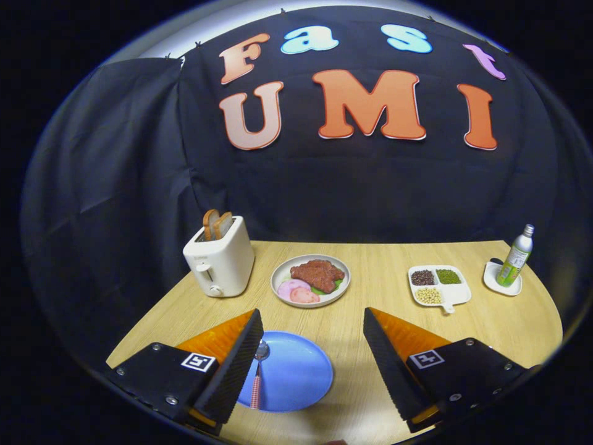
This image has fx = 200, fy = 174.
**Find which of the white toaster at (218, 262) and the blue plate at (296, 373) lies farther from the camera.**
white toaster

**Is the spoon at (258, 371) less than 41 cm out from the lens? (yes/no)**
yes

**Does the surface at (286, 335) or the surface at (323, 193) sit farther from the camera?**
surface at (323, 193)

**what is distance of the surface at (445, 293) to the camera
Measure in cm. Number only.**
34.1

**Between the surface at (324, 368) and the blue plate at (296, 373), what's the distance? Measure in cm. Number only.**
5.2

